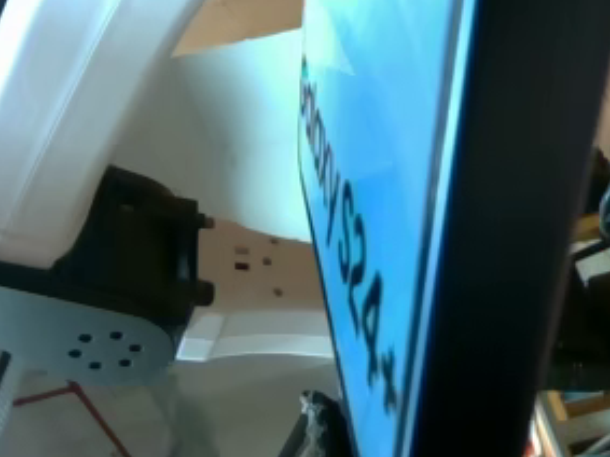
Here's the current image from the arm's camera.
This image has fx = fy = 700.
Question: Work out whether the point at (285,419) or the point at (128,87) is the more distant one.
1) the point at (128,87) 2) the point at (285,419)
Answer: 2)

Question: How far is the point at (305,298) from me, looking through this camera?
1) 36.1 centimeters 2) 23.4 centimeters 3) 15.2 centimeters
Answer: 1)

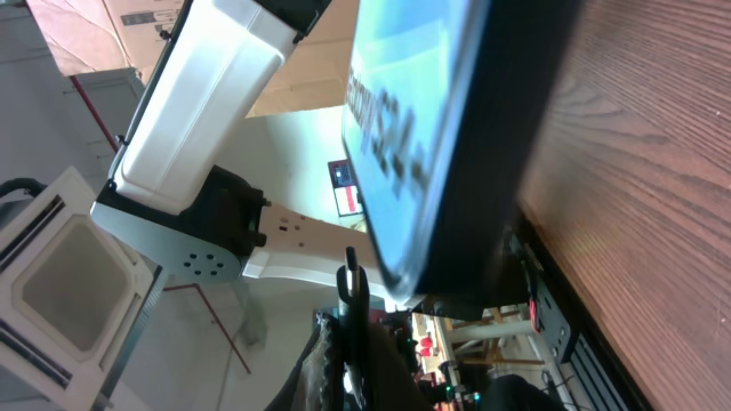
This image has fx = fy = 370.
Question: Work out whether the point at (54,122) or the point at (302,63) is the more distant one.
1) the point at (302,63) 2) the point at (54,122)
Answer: 2)

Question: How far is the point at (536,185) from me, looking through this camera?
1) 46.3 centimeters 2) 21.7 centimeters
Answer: 1)

